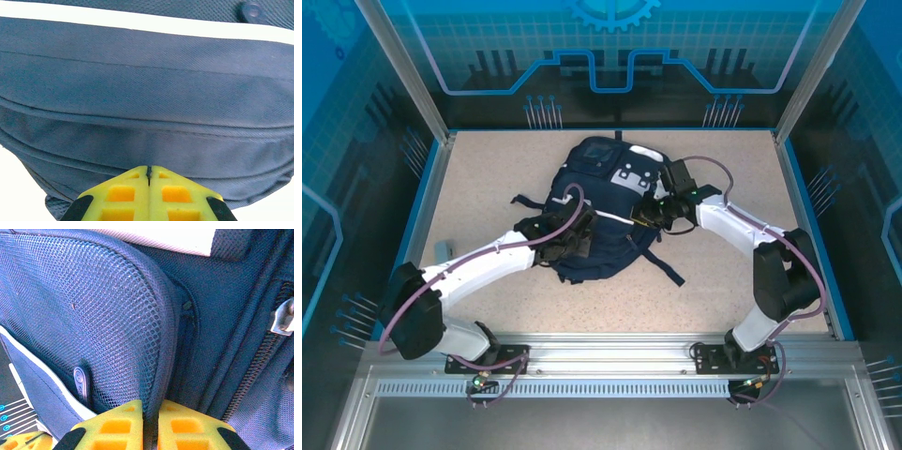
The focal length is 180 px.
In this picture, how far from the camera is the zipper at pixel (250, 375) (centimeters)?
9.4 centimeters.

Check whether the distance from the camera to pixel (172, 335) exceeds 4 centimeters.
Yep.

what's the real distance pixel (57, 273) to pixel (194, 343)
Give it in centimeters.
8.2 centimeters.

Straight-line distance, pixel (187, 330) to the zipper at pixel (250, 375) (centimeters)?
4.1 centimeters.

